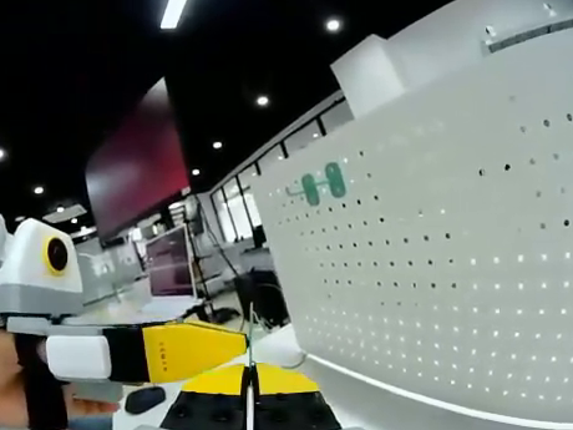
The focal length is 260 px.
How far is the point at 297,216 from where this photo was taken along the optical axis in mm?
412

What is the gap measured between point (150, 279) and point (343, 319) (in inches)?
33.25

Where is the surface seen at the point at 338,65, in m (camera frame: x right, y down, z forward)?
(0.641, -1.728, 2.659)

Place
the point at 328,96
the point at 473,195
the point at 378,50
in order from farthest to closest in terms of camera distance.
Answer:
1. the point at 328,96
2. the point at 378,50
3. the point at 473,195

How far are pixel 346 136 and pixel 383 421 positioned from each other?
363 millimetres

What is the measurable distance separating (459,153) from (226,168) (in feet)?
19.01

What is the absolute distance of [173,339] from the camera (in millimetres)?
97

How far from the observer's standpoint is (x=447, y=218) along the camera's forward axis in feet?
0.72

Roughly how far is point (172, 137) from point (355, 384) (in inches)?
26.84

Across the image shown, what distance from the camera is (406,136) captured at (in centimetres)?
23.3

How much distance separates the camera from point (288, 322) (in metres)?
2.46

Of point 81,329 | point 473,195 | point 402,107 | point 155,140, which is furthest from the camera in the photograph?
point 155,140

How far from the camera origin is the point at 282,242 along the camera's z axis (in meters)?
0.47

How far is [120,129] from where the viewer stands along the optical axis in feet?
2.38

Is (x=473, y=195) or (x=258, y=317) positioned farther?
(x=258, y=317)

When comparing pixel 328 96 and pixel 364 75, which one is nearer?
pixel 364 75

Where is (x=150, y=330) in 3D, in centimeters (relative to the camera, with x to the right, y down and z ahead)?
(-5.8, 4.9, 9.4)

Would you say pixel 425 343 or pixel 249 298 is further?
pixel 249 298

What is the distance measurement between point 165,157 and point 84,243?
18.866 ft

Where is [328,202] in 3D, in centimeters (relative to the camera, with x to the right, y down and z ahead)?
(5.6, -1.7, 34.8)

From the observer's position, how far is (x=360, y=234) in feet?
1.04

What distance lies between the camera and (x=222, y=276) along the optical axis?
4.75m

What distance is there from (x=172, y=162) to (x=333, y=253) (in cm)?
48.5
